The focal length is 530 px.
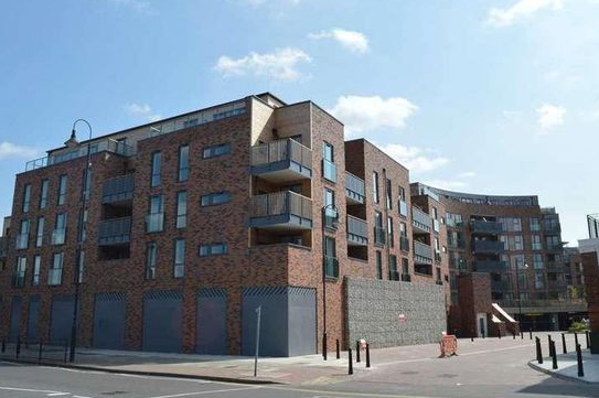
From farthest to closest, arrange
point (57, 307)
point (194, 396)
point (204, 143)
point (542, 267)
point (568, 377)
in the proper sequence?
point (542, 267), point (57, 307), point (204, 143), point (568, 377), point (194, 396)

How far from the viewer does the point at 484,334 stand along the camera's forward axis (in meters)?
51.1

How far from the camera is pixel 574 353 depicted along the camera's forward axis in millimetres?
24743

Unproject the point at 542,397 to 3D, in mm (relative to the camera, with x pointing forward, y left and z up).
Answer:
(12031, -5535, -4528)

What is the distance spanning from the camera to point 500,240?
7738 centimetres

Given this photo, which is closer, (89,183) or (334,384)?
(334,384)

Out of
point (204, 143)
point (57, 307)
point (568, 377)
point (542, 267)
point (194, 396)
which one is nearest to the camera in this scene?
point (194, 396)

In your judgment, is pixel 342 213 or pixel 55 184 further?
pixel 55 184

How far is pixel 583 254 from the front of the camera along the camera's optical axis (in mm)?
23790

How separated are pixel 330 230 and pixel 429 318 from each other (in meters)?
14.5

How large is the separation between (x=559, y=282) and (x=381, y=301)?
54962 millimetres

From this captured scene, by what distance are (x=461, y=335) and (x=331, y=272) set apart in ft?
88.6

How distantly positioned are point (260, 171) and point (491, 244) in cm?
5616

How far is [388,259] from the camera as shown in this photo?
3819 cm

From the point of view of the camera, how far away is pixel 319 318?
27.7 m

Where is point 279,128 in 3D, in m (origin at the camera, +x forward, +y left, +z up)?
(31.01, 1.16, 4.14)

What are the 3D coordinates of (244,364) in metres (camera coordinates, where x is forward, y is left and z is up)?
(21.79, 2.27, -6.82)

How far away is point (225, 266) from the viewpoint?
90.4 feet

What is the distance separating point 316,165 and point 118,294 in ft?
47.0

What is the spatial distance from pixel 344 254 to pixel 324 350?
8.71m

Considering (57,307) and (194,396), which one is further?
(57,307)

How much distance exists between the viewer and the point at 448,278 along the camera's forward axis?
54.7 m

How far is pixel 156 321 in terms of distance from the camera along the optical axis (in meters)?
29.8
